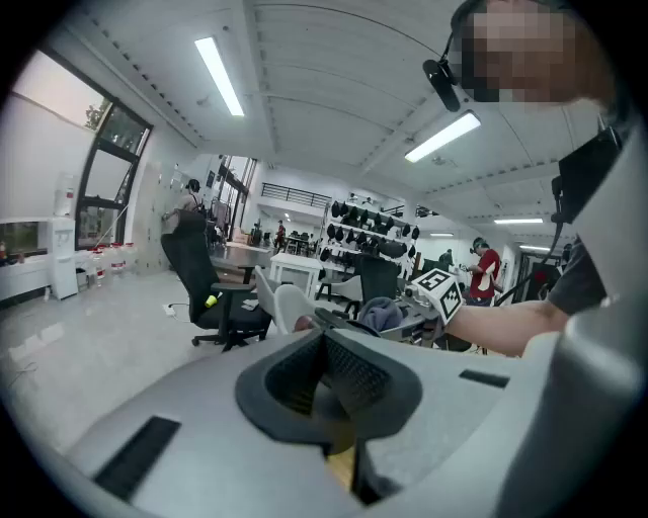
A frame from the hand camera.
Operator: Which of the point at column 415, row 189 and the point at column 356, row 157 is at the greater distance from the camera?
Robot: point at column 415, row 189
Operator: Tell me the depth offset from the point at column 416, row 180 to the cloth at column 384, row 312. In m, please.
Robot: -2.89
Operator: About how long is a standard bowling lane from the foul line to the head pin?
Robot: It is 60 feet, or about 18.3 metres, from the foul line to the head pin.
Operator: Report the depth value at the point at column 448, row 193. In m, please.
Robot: 2.91
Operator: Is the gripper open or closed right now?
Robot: The gripper looks open, with a gap between its two dark textured fingers.
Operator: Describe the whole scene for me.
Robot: This is a wide fisheye view of a bright, open workspace with a white ceiling, strip lights and a shiny pale floor. There are office chairs, tables and a rack full of dark items, with several people further back. Someone whose face is pixelated is close to the camera on the right.
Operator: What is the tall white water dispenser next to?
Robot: The windows on the left
